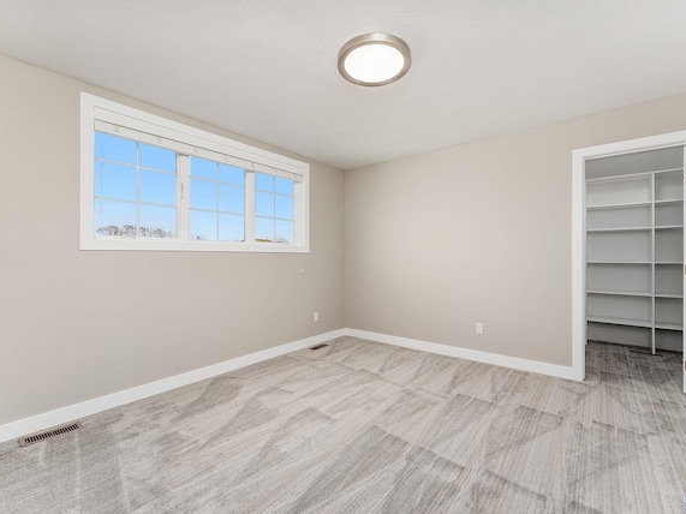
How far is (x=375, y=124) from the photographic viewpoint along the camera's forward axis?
3122mm

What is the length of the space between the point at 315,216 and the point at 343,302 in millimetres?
1386

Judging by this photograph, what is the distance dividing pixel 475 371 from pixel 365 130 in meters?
2.77

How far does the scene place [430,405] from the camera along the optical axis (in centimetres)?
251

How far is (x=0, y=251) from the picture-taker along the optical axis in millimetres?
2149

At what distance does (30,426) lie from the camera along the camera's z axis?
222 centimetres

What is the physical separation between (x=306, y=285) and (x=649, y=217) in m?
4.54

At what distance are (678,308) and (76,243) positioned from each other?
633cm

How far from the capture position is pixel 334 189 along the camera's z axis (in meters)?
4.66

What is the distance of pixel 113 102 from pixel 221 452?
9.00 ft

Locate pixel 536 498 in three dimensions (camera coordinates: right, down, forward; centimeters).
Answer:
(96, 119, 150)

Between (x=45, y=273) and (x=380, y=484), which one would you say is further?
(x=45, y=273)

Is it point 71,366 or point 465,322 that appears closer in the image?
point 71,366

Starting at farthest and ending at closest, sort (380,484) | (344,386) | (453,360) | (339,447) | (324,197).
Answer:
(324,197) → (453,360) → (344,386) → (339,447) → (380,484)

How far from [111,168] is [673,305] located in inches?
248

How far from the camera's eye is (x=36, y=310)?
227cm

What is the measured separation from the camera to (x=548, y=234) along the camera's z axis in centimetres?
308

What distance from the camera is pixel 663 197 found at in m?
3.80

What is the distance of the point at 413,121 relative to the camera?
3.05 metres

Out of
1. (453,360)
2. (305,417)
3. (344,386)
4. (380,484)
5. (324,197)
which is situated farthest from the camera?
(324,197)

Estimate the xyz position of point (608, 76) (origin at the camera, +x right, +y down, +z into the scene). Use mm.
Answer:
(1959, -1330, 2229)

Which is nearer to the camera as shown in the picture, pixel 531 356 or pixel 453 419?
pixel 453 419

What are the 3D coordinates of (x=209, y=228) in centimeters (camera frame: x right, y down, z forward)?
(-137, -29, 331)
